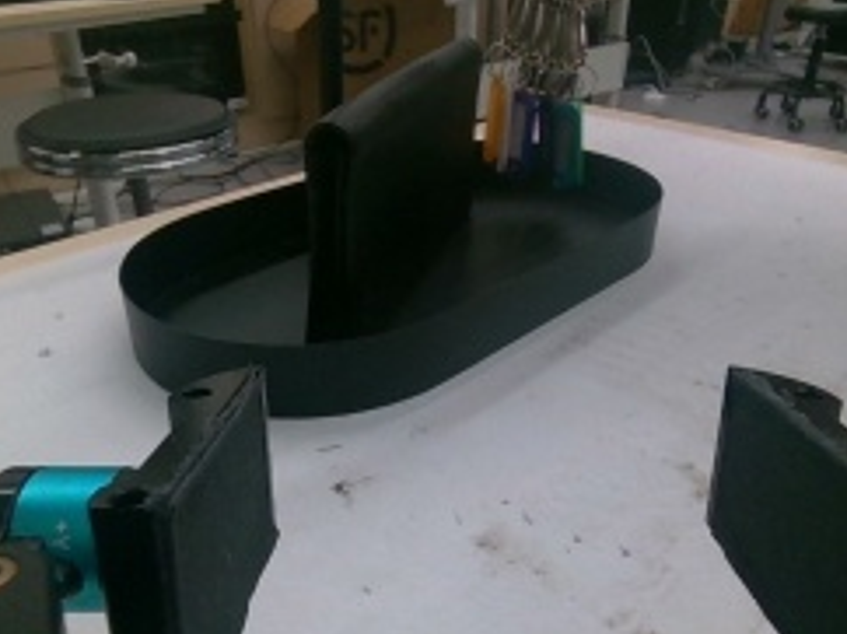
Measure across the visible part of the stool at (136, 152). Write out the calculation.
Physical span ~ 28.9 cm
Edge pixels: (19, 152), (232, 152)
Span in the image = 232 - 19 = 213 px
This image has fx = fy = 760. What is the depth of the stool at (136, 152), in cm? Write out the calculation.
Distance = focal length * physical span / span in the image = 760 * 28.9 / 213 = 103.1 cm
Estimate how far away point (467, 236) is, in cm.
41.8
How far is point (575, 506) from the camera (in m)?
0.23
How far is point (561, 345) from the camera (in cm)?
31.9
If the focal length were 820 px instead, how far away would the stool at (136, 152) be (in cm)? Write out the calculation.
Distance = focal length * physical span / span in the image = 820 * 28.9 / 213 = 111.3 cm
